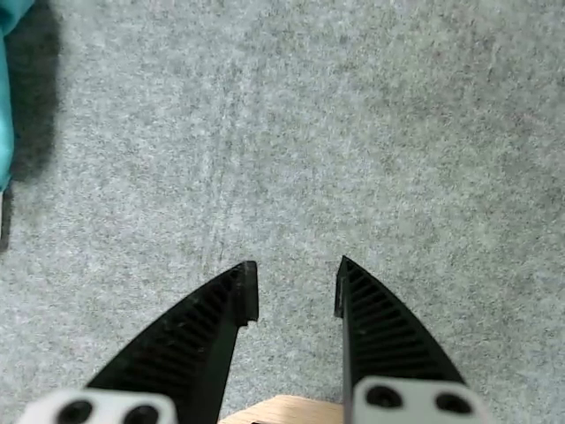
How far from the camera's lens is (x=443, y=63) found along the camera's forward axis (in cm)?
21.2

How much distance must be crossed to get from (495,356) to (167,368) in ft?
0.848

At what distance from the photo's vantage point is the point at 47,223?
24.1 cm

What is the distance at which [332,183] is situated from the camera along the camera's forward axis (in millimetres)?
232

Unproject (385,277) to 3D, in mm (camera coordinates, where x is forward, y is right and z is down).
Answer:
(251, 71, 44)

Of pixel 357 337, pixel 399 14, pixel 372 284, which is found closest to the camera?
pixel 357 337

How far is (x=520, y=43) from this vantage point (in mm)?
209

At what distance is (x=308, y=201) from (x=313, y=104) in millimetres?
55

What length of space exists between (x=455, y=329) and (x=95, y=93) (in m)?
0.260

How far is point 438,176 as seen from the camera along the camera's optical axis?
231 mm

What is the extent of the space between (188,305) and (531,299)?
0.240 meters

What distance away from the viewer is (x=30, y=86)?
8.51 inches

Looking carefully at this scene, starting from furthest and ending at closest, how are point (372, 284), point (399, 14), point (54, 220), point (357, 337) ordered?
point (54, 220)
point (399, 14)
point (372, 284)
point (357, 337)

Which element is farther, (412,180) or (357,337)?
(412,180)

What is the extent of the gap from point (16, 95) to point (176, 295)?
0.476 feet

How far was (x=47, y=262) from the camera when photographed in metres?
0.249

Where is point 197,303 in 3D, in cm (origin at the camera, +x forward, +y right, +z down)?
(10.8, -2.0, 2.6)

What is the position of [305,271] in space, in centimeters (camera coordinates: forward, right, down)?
(24.9, 2.1, 4.0)

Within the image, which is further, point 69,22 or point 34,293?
point 34,293

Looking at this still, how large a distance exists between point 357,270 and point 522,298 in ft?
0.620

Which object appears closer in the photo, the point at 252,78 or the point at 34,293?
the point at 252,78

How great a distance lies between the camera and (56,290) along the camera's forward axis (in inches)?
10.03

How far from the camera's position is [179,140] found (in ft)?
0.736
